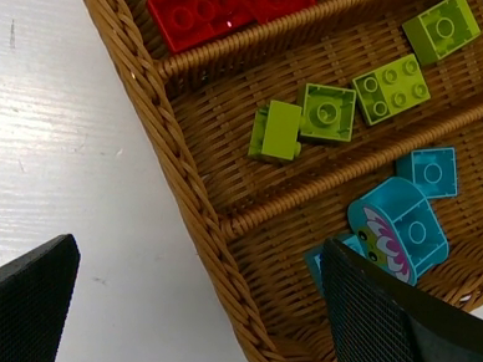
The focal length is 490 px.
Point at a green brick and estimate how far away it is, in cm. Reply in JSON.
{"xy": [446, 27], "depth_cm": 31.5}
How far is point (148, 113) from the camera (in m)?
0.235
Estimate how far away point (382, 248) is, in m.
0.294
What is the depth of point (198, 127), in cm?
29.8
